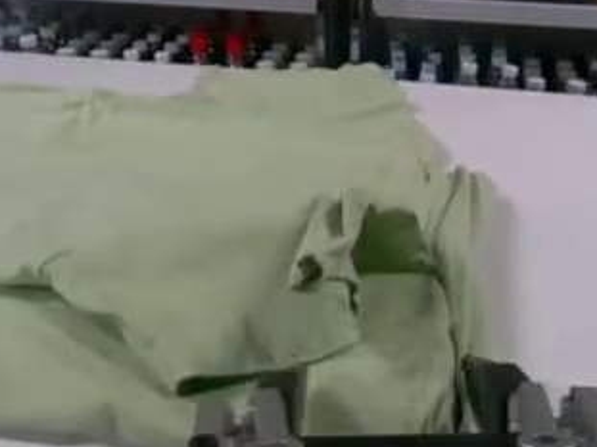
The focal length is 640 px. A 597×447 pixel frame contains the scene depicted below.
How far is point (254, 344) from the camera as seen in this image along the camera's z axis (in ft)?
0.896

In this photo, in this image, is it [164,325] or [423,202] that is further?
[423,202]

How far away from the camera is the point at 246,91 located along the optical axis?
53.8 cm

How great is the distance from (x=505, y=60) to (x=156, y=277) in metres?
1.146

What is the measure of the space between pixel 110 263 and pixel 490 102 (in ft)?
1.125

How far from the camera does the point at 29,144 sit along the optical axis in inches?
18.01

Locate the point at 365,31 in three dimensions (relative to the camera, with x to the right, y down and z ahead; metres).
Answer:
(0.131, -0.366, 1.220)

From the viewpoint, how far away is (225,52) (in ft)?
4.533

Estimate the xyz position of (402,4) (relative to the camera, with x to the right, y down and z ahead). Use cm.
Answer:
(19.6, -40.9, 118.7)

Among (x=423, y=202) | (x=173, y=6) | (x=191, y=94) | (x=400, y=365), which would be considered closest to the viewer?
(x=400, y=365)

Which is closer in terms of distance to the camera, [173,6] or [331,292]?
[331,292]

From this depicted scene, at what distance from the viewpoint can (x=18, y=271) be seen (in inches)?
12.50

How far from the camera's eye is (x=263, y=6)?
125.5 cm

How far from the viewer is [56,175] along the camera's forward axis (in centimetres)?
41.5

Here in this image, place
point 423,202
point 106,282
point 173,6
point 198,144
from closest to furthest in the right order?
point 106,282 < point 423,202 < point 198,144 < point 173,6

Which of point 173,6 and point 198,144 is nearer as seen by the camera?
point 198,144

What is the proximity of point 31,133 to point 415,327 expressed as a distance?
0.327 m

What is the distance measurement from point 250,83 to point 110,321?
1.019 feet

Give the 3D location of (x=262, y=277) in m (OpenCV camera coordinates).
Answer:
(-0.017, 0.026, 0.313)

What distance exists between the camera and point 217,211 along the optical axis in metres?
0.369

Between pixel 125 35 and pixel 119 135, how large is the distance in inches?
44.69

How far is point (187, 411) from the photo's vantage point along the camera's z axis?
9.70 inches

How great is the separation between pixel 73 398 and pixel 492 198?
0.829 ft
